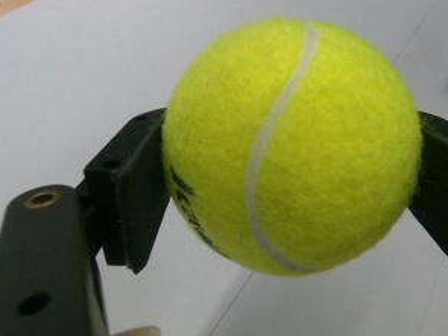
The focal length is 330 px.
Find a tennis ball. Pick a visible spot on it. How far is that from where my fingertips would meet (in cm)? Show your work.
Where the fingertips would meet: at (277, 145), depth ≈ 10.8 cm
Tennis ball: at (292, 134), depth ≈ 5.6 cm
Ahead = object depth − fingertip depth = 5.6 − 10.8 = -5.2 cm
Right of the fingertips ≈ 0.0 cm
Down from the fingertips ≈ 0.0 cm
Distance = √(ahead² + right² + down²) = √((-5.2)² + 0.0² + 0.0²) = 5.2 cm
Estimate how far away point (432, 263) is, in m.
0.201
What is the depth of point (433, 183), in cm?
8.9
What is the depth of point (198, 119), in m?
0.061
